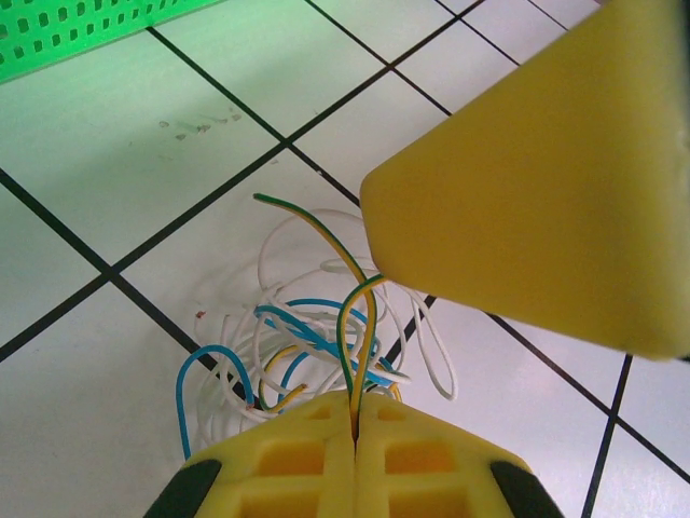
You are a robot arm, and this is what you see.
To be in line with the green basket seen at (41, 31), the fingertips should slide 11.7 centimeters to the left.
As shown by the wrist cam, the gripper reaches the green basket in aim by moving up.
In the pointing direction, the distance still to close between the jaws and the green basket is 11.4 centimeters.
